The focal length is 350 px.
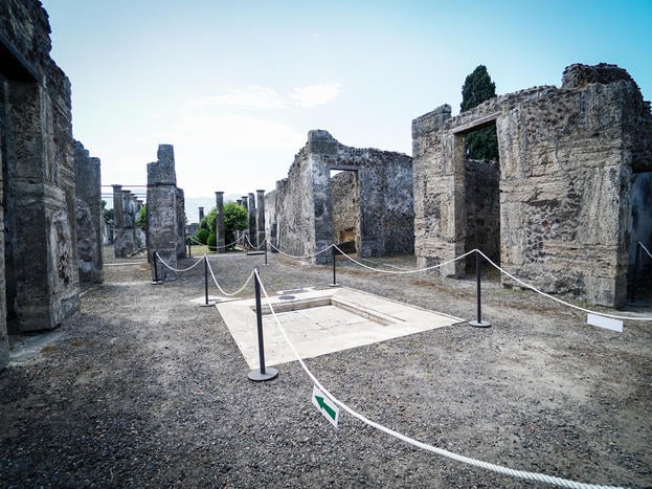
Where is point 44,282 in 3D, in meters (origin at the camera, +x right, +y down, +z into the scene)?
(-3.73, 0.50, 4.69)

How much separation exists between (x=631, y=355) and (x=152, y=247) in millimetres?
9989

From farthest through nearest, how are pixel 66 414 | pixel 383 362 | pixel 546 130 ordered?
pixel 546 130
pixel 383 362
pixel 66 414

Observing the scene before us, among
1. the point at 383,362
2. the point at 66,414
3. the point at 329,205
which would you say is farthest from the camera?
the point at 329,205

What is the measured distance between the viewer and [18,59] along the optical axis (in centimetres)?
409

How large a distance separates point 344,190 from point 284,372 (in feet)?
46.8

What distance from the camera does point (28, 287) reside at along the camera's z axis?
4641mm

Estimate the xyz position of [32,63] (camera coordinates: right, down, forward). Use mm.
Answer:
(-3743, -2317, 4527)

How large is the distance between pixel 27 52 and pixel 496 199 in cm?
1146

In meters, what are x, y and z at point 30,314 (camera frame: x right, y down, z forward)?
(-3.89, 0.92, 4.67)

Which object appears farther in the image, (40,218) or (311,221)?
(311,221)

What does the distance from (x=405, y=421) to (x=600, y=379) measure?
1.96 metres

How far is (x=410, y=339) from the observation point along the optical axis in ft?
13.6

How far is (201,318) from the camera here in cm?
539

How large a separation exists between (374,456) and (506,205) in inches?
249

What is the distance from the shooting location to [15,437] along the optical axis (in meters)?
2.42

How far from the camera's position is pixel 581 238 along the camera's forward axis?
5.78 metres

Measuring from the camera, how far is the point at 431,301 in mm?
6164

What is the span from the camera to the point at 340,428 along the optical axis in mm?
2436

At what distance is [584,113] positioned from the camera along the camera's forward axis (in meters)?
5.66

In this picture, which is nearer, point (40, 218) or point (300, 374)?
point (300, 374)

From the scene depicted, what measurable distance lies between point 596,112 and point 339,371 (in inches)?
230

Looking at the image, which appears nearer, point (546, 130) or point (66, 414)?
point (66, 414)
